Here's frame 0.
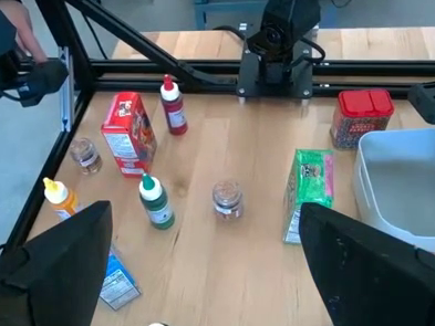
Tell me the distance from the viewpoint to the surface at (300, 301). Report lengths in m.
0.451 metres.

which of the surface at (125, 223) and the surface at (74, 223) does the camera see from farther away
The surface at (125, 223).

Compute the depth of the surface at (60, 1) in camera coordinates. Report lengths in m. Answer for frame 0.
0.548 metres.

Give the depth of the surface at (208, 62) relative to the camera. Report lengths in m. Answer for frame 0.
0.693 metres.

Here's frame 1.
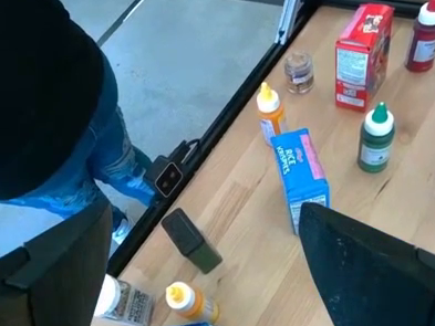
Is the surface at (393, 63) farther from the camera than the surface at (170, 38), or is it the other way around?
The surface at (170, 38).

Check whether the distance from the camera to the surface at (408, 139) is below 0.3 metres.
No.

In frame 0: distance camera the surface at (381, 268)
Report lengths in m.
0.075 metres.

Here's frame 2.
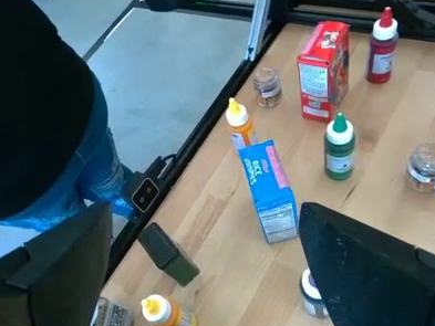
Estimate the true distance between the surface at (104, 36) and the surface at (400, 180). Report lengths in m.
2.354 metres.

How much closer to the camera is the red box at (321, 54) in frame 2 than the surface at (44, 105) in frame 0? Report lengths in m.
1.471 metres.

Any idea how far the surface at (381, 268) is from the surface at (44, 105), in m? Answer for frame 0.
2.140 metres.

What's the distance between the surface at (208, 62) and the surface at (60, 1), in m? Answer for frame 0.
0.284 metres.

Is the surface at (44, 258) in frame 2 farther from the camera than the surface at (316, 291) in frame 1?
No.

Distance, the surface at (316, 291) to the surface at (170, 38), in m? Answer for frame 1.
1.955 metres.

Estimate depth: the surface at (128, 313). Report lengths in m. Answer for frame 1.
0.401 metres.

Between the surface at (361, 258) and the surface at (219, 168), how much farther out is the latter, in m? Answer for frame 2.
0.479 metres.

